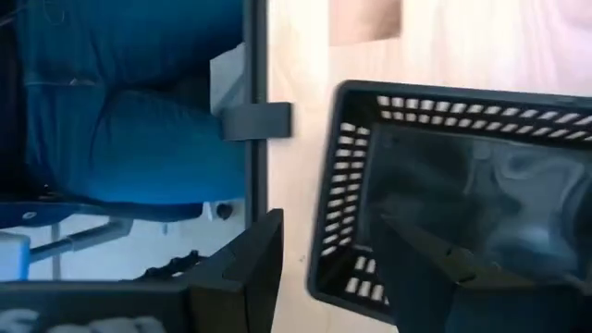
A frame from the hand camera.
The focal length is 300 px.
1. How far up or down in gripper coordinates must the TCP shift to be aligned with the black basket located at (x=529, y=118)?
29 mm up.
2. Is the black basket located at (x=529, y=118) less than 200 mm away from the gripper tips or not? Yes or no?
Yes.
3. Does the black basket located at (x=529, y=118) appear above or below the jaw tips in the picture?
Above.
